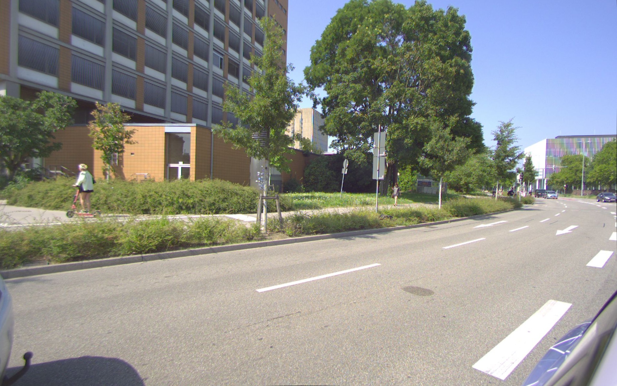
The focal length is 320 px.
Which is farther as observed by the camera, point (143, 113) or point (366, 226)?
point (143, 113)

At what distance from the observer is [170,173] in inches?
896

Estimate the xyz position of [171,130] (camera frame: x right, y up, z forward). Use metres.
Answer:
(-9.11, 3.87, 21.87)

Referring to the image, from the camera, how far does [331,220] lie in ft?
35.4

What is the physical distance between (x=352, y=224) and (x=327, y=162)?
24965mm

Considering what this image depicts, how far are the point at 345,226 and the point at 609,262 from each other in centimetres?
673

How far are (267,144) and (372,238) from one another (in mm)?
4229

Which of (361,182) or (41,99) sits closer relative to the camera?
(41,99)

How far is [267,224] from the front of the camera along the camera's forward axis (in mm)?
9557

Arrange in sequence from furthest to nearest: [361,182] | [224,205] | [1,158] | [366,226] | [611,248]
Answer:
[361,182], [1,158], [224,205], [366,226], [611,248]

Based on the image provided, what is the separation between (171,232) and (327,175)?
2933 cm

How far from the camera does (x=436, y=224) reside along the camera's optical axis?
14.2 meters

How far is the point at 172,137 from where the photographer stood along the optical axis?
75.1 feet

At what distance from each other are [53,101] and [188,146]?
834 cm

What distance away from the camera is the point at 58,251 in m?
5.96

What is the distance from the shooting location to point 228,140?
914 cm

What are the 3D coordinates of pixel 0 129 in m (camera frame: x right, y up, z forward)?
(-17.80, 3.37, 18.66)

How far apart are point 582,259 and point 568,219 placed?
42.9 ft

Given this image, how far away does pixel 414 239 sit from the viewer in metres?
9.68

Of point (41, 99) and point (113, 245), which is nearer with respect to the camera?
point (113, 245)

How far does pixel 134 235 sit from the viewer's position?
6.70 meters

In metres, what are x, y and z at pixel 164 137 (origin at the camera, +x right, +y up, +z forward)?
(-9.72, 3.42, 22.08)

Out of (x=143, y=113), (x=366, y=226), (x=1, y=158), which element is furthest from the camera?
(x=143, y=113)
